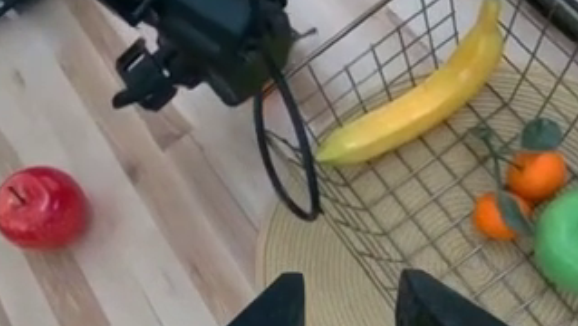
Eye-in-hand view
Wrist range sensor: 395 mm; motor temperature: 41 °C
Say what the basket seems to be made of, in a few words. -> Thin metal wire
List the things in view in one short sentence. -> There is a red apple, a banana, two small orange fruits, a round green fruit, a wire basket, a round woven mat, a wooden surface and some black robotic parts.
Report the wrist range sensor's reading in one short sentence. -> The wrist range sensor reads 395 mm.
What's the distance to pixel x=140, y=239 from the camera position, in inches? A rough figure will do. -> 22 in.
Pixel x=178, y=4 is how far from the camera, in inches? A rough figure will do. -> 14 in.
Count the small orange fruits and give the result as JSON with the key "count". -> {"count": 2}
